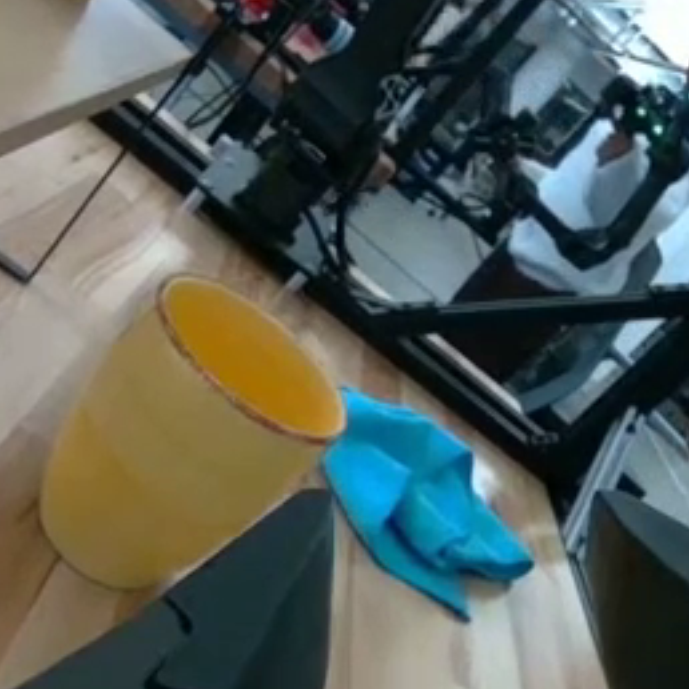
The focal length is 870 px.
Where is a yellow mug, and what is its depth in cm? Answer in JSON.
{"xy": [204, 425], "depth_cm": 29.6}
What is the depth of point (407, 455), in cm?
56.2
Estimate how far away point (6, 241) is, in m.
0.48
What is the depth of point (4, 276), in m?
0.45
